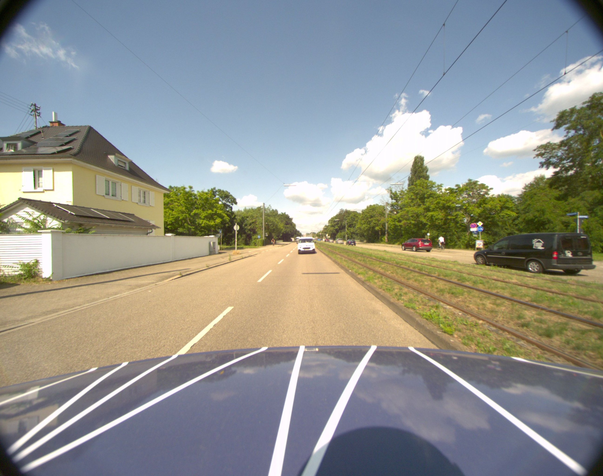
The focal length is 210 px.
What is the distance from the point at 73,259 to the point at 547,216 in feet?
126

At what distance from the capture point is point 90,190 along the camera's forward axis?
50.0 feet

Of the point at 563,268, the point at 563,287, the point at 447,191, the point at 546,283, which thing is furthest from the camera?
the point at 447,191

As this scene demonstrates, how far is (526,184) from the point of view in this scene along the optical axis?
177 ft

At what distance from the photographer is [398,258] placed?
14082 mm

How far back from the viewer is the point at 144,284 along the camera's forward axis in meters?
8.54

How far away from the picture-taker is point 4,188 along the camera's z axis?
1416 cm

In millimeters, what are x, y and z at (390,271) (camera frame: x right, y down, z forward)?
(3719, 1305, 8963)

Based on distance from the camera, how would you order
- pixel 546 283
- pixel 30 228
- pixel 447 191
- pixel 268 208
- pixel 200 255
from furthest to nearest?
pixel 268 208 > pixel 447 191 > pixel 200 255 > pixel 30 228 > pixel 546 283

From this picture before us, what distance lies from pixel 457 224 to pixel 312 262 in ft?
82.7

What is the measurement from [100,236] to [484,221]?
125ft

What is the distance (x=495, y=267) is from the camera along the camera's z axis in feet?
35.5

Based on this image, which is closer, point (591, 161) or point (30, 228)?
point (30, 228)

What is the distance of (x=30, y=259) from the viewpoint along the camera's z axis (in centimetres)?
842

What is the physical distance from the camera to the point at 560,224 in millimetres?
22290

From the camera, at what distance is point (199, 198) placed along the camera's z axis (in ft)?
114

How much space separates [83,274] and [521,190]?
8298 centimetres

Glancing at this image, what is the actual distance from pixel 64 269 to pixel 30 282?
0.99 m

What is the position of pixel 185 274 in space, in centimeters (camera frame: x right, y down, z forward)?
(-592, 170, 1065)

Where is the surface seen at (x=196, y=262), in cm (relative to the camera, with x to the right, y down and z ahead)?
(-792, 165, 1586)

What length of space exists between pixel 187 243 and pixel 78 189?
7.51m

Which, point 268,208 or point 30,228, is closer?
point 30,228
